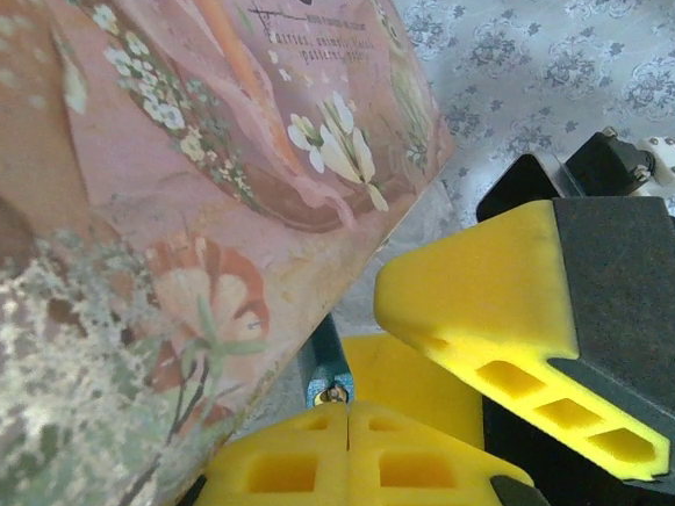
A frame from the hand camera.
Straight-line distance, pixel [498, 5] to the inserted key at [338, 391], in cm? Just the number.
54.7
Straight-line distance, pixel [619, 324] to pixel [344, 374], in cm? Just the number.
5.4
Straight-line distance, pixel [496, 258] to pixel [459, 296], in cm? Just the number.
1.1
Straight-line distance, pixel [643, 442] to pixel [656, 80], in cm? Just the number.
52.5
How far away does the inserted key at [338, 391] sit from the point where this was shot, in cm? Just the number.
10.0
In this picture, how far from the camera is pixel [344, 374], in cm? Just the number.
10.0
